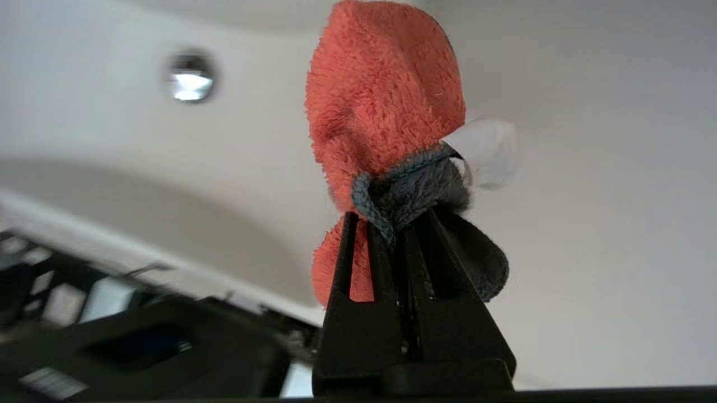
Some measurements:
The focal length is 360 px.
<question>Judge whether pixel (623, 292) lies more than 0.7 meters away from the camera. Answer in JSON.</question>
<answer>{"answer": false}</answer>
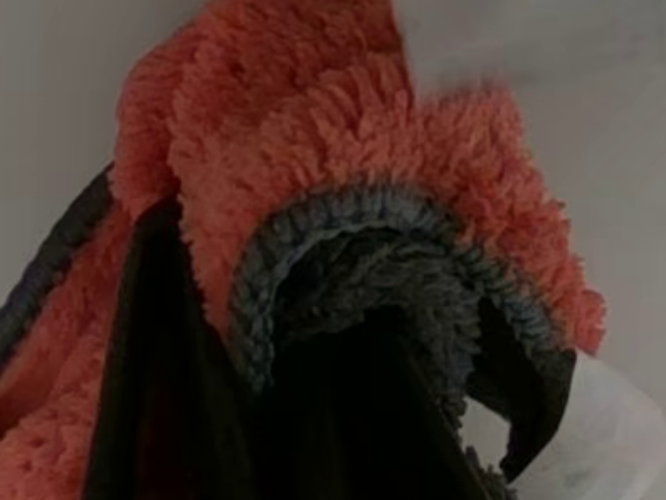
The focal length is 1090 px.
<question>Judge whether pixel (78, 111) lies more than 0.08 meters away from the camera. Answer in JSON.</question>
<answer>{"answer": true}</answer>
